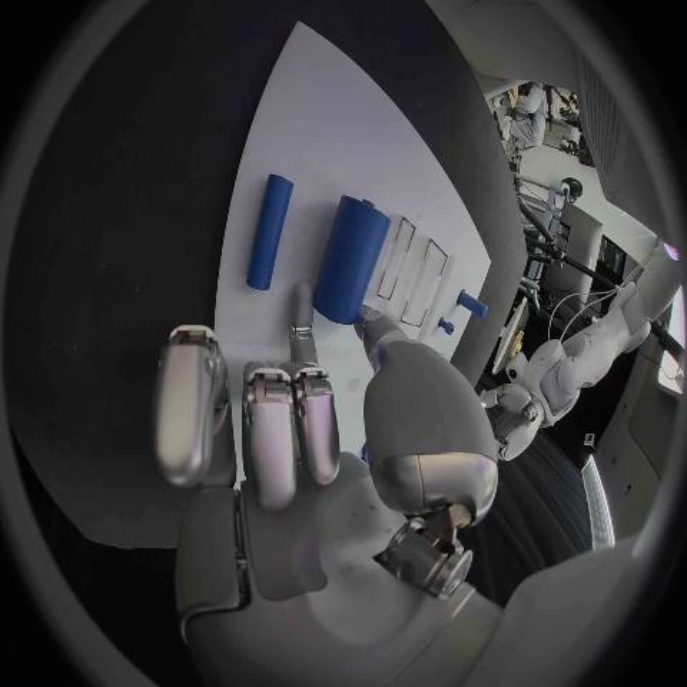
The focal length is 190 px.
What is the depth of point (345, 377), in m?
0.193
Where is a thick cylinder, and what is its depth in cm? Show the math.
Position in the image: (348, 256)
Opposite edges: (325, 253), (374, 270)
Size in the image = √((374 − 325)² + (270 − 253)²) = 52 px
Real size ≈ 3.1 cm
Distance from the camera = focal length × real size ÷ size in the image = 190 × 3.1 ÷ 52 = 11.3 cm
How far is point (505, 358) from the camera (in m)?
1.154
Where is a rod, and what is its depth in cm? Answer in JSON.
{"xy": [269, 231], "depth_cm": 9.0}
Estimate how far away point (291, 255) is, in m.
0.116
